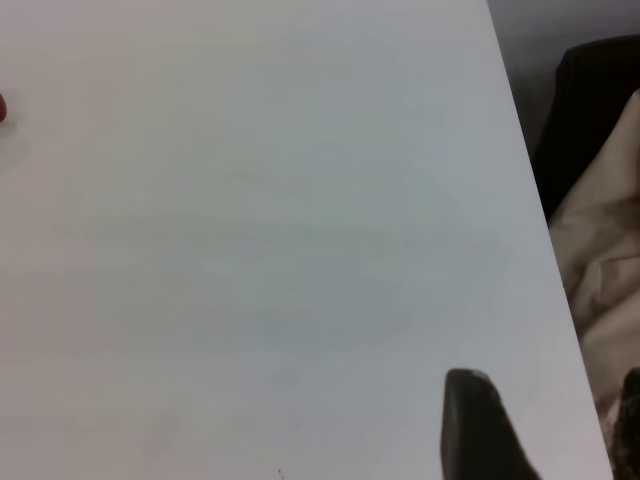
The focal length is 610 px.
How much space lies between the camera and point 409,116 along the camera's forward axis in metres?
0.58

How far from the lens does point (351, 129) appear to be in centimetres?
56.7

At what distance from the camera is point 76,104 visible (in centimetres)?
55.6

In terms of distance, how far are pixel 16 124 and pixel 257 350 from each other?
0.30 m

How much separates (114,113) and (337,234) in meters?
0.23

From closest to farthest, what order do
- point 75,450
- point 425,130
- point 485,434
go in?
point 485,434, point 75,450, point 425,130

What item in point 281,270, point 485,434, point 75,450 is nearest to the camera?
point 485,434

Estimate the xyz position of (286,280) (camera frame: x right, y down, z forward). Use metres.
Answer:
(-0.022, 0.028, 0.483)

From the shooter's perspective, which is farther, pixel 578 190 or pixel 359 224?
pixel 578 190

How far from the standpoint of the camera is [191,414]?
424 mm

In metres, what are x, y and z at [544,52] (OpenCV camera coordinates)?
(0.339, -0.284, 0.905)

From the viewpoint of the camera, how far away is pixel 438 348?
46.4 centimetres

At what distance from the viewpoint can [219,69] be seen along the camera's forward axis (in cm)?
59.3

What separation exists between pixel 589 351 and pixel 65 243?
0.51 m

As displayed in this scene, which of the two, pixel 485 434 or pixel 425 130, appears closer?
pixel 485 434

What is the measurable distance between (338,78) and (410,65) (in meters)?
0.08

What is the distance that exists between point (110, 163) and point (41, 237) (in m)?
0.09

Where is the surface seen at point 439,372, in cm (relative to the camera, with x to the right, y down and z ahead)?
(9.3, 9.5, 45.4)

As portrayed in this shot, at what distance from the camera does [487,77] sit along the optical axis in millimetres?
616

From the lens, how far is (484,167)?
21.93 inches

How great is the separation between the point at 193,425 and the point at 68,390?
0.298ft

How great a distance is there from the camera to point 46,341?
0.44 metres

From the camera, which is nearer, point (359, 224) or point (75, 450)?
point (75, 450)
